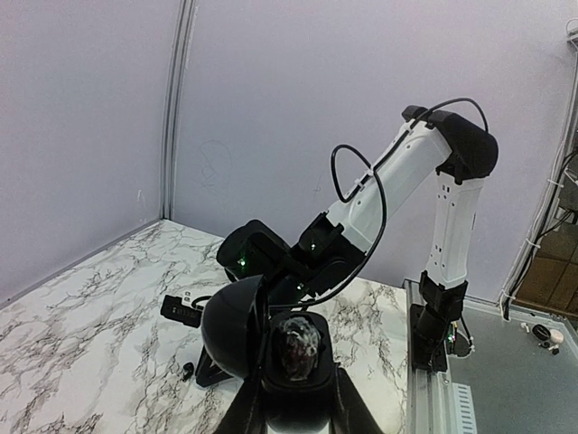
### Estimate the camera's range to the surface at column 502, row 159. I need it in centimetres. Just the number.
58.6

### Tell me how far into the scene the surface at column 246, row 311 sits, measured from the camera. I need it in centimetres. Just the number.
7.6

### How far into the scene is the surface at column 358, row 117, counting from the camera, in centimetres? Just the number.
66.7

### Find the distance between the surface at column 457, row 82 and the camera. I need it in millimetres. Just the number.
569

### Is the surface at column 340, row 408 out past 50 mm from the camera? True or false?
true

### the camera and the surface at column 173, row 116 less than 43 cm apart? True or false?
false

